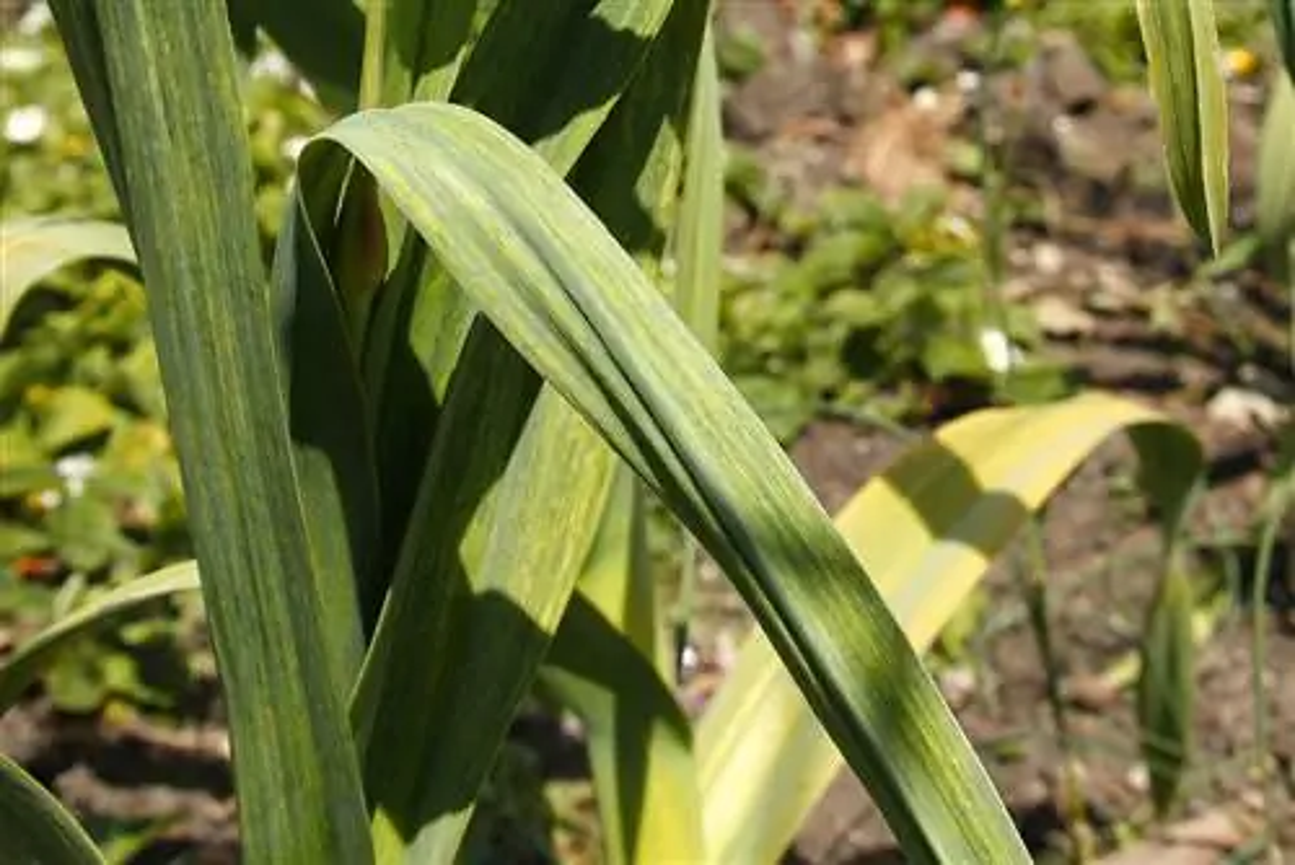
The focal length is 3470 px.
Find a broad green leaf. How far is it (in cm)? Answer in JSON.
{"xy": [1166, 687], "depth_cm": 172.7}
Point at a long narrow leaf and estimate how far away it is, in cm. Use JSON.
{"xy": [703, 205], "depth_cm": 152.2}
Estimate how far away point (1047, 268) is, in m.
2.391
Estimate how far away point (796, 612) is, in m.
1.156
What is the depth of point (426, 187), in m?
1.190
